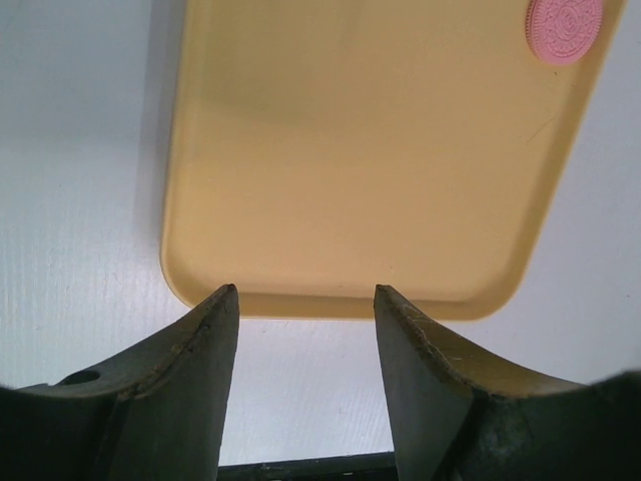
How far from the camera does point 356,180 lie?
0.231m

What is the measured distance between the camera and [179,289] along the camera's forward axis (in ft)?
0.705

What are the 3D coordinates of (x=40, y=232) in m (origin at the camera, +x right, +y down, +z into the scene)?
(-0.125, -0.003, 0.188)

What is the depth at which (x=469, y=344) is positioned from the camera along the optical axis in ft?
0.308

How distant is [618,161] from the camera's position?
291mm

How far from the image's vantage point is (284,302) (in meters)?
0.241

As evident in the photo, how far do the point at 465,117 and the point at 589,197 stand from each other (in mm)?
122

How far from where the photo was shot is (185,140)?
0.195 m

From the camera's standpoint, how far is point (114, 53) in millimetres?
175

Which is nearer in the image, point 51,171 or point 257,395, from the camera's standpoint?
point 51,171

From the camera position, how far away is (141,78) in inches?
7.12

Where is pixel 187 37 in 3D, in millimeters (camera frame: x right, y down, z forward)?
(-56, -86, 181)

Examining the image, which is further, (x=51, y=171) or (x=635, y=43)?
(x=635, y=43)

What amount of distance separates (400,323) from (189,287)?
0.468 feet

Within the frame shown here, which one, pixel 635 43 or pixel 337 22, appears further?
pixel 635 43

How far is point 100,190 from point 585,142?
283 mm

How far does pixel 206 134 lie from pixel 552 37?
0.192 metres

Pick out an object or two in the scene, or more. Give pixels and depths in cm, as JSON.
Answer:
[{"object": "pink round", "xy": [565, 26], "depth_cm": 23.6}]
